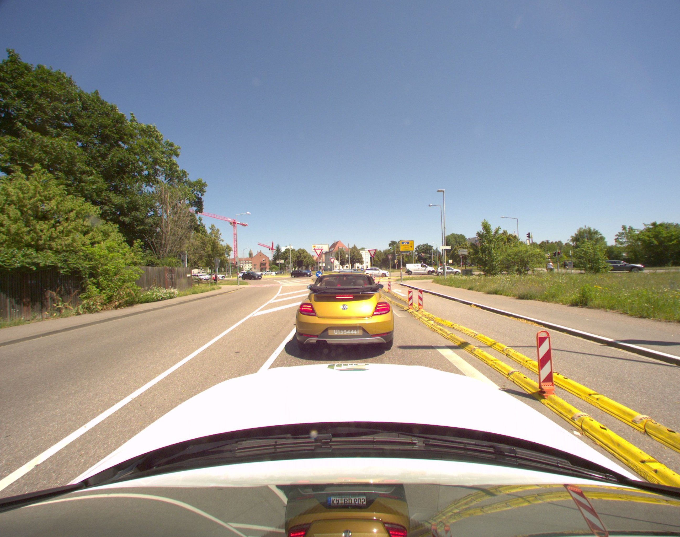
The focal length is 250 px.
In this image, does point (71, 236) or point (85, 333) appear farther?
point (71, 236)

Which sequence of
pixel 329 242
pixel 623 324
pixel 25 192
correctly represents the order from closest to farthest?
pixel 623 324 < pixel 25 192 < pixel 329 242

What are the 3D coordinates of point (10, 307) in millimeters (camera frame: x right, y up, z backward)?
(-11122, -1323, -8475)

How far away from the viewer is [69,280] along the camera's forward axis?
1049cm

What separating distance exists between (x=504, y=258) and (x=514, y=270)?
56.1 inches

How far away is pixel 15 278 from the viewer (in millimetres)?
8617

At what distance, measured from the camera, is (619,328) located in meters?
5.46

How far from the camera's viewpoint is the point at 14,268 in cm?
835

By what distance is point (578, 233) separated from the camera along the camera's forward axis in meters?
75.4

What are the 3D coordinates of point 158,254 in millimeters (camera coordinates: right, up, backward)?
(-13886, 895, -18918)

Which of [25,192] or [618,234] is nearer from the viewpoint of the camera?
[25,192]

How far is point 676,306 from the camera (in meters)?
6.46

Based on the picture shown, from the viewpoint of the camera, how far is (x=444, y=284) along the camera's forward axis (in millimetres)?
18952

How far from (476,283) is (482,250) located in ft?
43.5

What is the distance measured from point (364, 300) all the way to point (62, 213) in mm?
16968

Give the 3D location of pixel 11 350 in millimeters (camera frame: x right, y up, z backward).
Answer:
(-7492, -1852, -5728)

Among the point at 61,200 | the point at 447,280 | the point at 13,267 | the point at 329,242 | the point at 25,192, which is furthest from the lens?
the point at 329,242

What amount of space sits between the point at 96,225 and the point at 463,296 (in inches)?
779

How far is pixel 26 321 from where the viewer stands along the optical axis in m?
8.54

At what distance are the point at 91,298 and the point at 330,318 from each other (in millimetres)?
11717

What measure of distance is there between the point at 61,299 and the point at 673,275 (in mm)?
34888

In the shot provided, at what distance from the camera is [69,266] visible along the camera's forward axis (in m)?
10.2

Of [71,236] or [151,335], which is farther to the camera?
[71,236]
